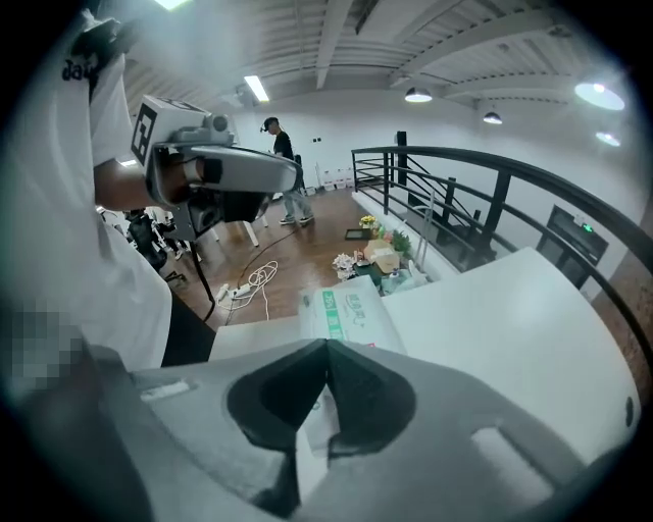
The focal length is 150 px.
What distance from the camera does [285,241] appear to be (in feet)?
7.060

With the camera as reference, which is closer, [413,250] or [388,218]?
[413,250]

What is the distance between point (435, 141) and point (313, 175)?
152.62 inches

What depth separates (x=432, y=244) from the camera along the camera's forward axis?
1180 mm

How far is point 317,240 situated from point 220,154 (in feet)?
6.347

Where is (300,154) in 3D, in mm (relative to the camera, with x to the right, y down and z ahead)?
(-751, -2851, 3534)

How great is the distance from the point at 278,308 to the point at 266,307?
4.78 inches

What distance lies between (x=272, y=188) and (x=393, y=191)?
3752 millimetres

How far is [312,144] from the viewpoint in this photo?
134.50 inches

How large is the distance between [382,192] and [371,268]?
53.53 inches

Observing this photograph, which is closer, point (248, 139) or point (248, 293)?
point (248, 293)

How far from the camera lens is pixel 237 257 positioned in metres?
2.077

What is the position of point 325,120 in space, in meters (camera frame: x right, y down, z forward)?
(-0.077, -3.591, 3.080)

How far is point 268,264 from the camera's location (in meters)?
1.775

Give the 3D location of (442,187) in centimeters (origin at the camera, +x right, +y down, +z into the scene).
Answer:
(296.6, -198.6, 326.8)

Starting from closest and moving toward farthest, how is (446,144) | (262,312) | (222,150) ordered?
(222,150)
(262,312)
(446,144)

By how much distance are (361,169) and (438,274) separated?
2827 mm

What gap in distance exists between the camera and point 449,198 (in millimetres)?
3383

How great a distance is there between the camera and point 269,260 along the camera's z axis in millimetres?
1848

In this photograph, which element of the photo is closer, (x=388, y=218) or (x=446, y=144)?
(x=388, y=218)

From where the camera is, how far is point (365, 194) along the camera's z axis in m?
2.659

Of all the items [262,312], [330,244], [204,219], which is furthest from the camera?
[330,244]

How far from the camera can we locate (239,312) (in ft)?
4.229
